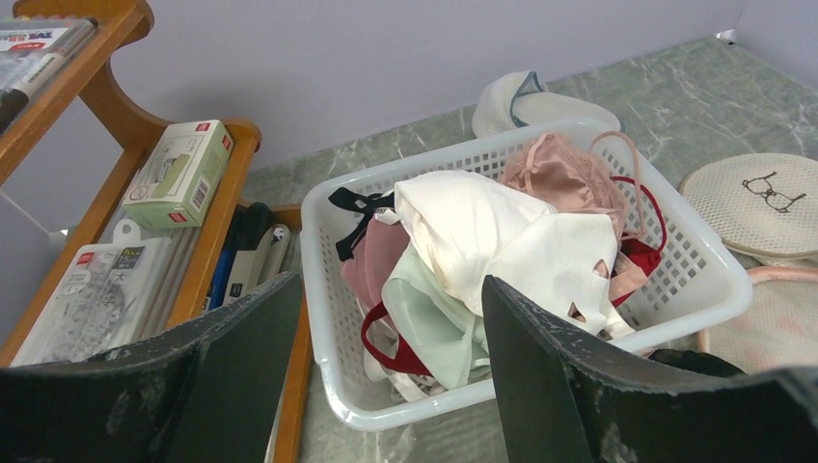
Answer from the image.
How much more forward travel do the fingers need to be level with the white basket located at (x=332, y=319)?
About 8.7 centimeters.
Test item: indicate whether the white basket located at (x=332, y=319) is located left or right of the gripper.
Left.
